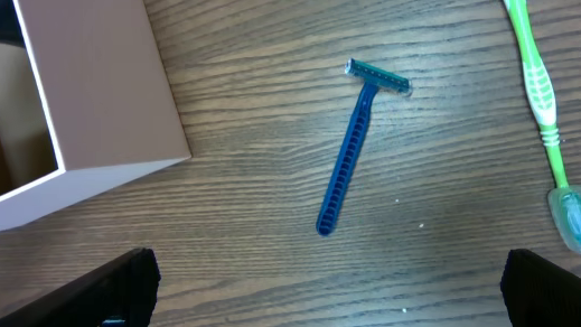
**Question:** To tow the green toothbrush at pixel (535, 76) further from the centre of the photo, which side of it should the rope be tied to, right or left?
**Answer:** right

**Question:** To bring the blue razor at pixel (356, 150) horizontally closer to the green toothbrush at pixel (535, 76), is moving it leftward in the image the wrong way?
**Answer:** yes

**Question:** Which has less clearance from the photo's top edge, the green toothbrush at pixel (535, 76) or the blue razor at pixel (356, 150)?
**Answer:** the green toothbrush

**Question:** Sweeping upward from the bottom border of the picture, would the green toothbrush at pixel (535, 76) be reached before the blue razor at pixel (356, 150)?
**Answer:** no

